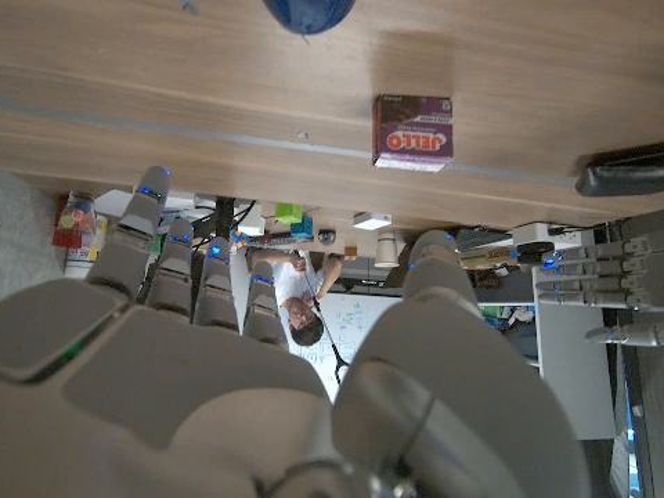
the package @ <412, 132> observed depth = 38.2 cm
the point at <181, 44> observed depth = 29.8 cm
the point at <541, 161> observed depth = 56.3 cm
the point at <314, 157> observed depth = 52.8 cm
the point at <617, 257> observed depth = 46.6 cm
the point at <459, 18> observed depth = 29.9 cm
